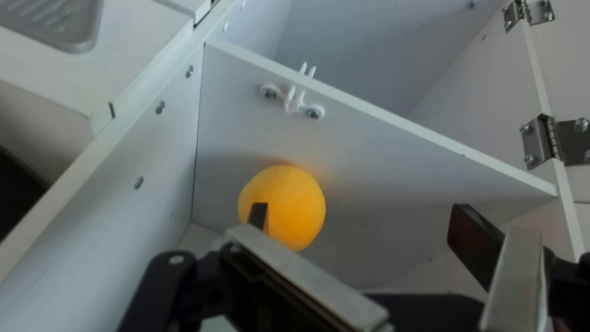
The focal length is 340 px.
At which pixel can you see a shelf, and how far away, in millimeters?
(378, 184), 253 millimeters

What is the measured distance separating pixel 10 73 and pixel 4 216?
0.313 feet

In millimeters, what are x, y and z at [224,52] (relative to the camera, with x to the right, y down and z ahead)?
(-42, -68, 198)

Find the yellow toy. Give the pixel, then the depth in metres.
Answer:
(295, 207), 0.234 metres

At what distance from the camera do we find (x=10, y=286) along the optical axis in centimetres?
11.5

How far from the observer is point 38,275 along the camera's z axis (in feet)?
0.42

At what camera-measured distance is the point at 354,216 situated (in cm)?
29.8

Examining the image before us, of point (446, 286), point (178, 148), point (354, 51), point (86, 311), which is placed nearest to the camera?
point (86, 311)

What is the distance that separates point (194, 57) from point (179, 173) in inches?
4.06

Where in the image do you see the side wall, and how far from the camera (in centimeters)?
(170, 148), 21.9 centimeters

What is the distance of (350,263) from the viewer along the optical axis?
1.234ft

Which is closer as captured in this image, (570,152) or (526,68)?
(570,152)

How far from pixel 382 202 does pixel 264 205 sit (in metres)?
0.15

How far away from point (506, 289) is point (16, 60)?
0.19m

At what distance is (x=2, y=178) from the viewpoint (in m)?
0.18

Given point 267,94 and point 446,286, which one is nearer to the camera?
point 267,94

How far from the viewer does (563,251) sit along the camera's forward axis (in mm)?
195

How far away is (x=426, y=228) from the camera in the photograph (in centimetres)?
28.1

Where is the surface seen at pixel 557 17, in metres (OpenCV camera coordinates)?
(0.267, -0.154, 0.346)

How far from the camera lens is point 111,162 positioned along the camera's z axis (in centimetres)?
14.9
